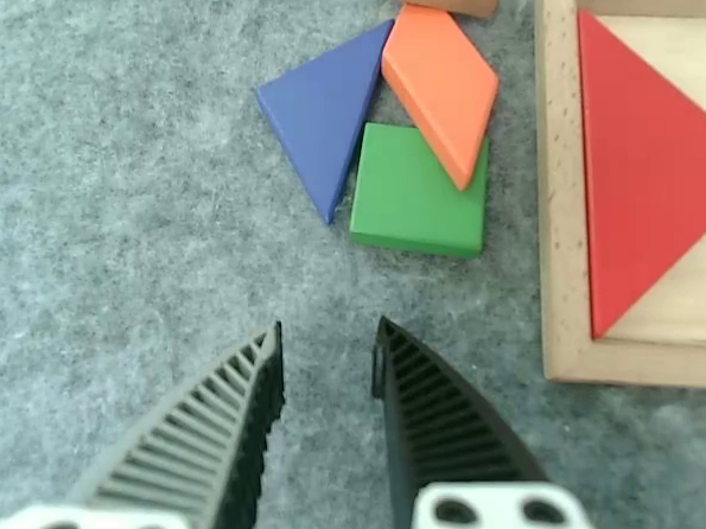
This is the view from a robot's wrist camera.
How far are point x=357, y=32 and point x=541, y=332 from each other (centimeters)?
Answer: roughly 10.1 cm
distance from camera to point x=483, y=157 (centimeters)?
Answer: Maybe 14.5 cm.
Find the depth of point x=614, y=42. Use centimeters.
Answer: Estimated at 14.8 cm.
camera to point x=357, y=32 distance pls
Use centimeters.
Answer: Roughly 16.2 cm.
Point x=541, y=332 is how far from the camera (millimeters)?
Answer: Somewhere near 143 mm.
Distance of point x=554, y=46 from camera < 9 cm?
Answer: No.
